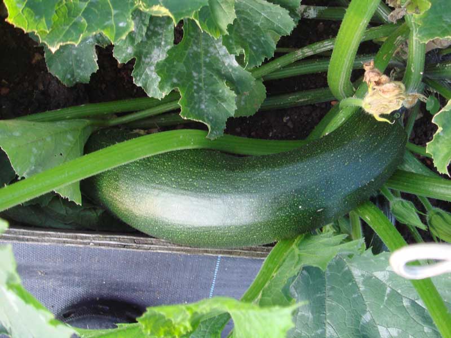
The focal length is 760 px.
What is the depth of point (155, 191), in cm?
79.7
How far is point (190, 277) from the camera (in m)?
0.946
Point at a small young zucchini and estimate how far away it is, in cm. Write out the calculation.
Position in the image: (247, 185)
Opposite edges: (87, 194), (398, 163)
Span in the image = √((398 - 87)² + (194 - 163)²) = 313 px
Physical span ≈ 32.6 cm
Depth = focal length · physical span / span in the image = 760 · 32.6 / 313 = 79.2 cm
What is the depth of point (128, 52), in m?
0.767
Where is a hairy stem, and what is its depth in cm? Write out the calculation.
Position in the image: (317, 50)
Opposite edges: (252, 71), (397, 25)
Span in the image = √((397 - 252)² + (71 - 25)²) = 152 px
Physical span ≈ 17.4 cm
Depth = focal length · physical span / span in the image = 760 · 17.4 / 152 = 87.0 cm
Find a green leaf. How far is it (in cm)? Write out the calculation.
Position in the image: (203, 79)
Opposite edges: (185, 20), (222, 133)
Span in the image = √((222 - 185)² + (133 - 20)²) = 119 px
Physical span ≈ 11.9 cm
Depth = focal length · physical span / span in the image = 760 · 11.9 / 119 = 76.0 cm
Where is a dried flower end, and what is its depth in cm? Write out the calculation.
Position in the image: (385, 94)
Opposite edges: (363, 76), (409, 107)
Span in the image = √((409 - 363)² + (107 - 76)²) = 55 px
Physical span ≈ 5.5 cm
Depth = focal length · physical span / span in the image = 760 · 5.5 / 55 = 76.0 cm
